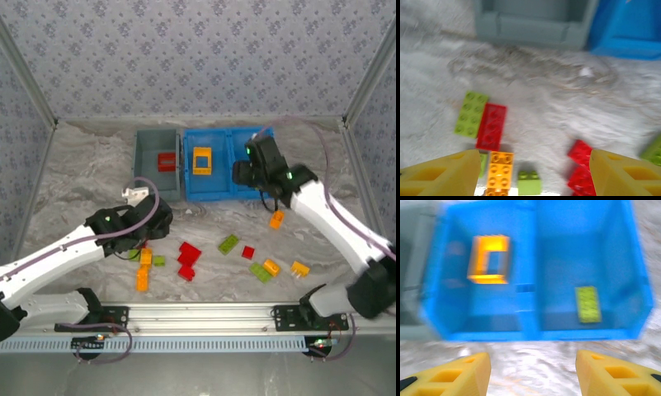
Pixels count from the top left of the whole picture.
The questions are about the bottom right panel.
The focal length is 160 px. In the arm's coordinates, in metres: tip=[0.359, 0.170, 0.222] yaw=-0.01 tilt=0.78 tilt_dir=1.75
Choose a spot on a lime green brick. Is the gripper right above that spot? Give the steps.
Lime green brick: pixel (588, 304)
Where the gripper would land: (553, 353)
Error right in the image: about 0.066 m
Error up in the image: about 0.080 m
Image right, in the arm's axes = (cos(yaw), sin(yaw)) = (cos(-0.01), sin(-0.01)) = (1.000, -0.010)
Image up, in the arm's axes = (-sin(yaw), cos(yaw)) = (0.010, 1.000)
Move = error right * image right + error up * image up = 0.066 * (1.000, -0.010) + 0.080 * (0.010, 1.000) = (0.067, 0.079) m
New position = tip + move = (0.359, 0.170) + (0.067, 0.079) = (0.426, 0.249) m
Distance to move = sqrt(0.067^2 + 0.079^2) = 0.104 m
Lined up (within 0.02 m)? 0.104 >= 0.02, so no
